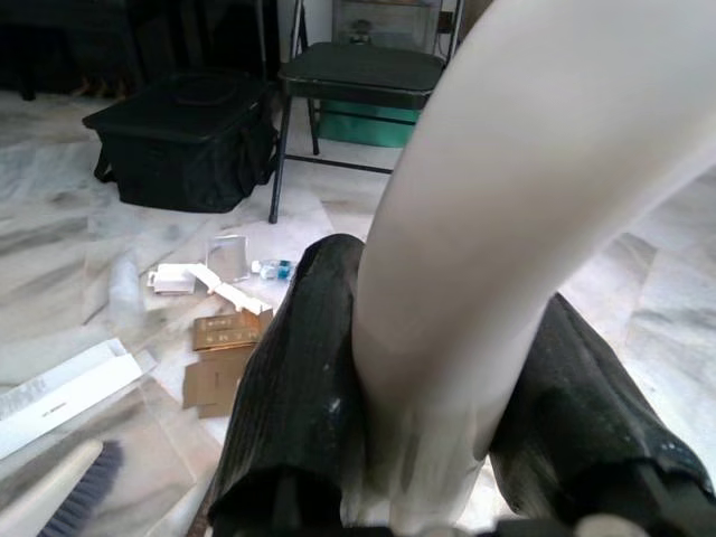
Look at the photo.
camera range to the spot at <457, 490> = 7.4 cm
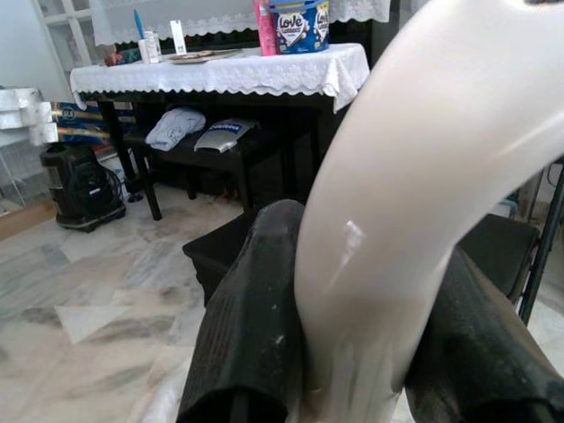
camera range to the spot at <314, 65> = 102.4 cm
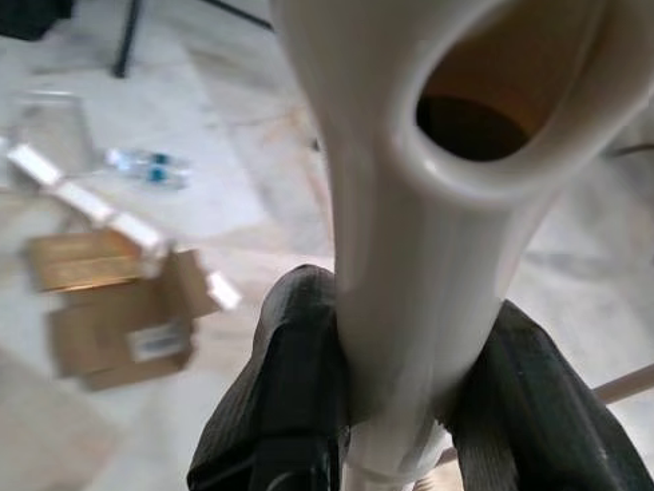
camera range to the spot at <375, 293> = 6.4 cm
